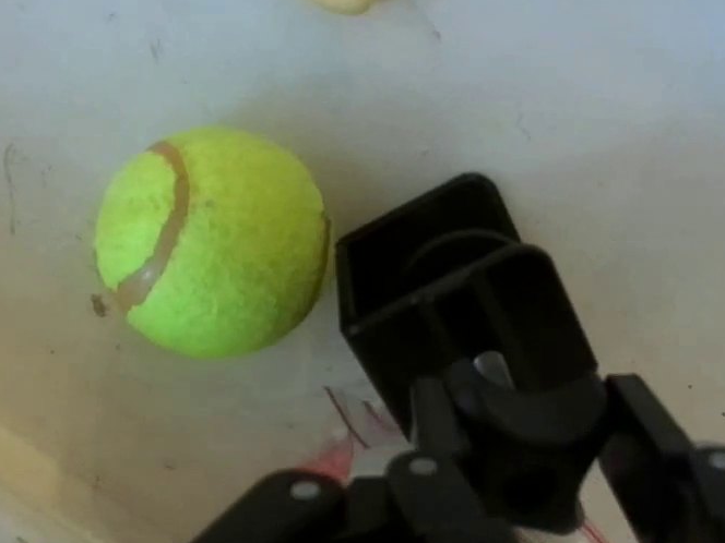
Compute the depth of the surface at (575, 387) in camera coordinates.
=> About 16.5 cm.
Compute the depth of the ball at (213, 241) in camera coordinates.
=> About 19.2 cm.
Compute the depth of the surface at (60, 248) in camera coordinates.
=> About 24.8 cm.
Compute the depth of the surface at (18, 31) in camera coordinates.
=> About 22.5 cm.
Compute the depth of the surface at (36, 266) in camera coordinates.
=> About 25.0 cm.
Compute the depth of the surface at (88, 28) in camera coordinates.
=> About 22.6 cm.
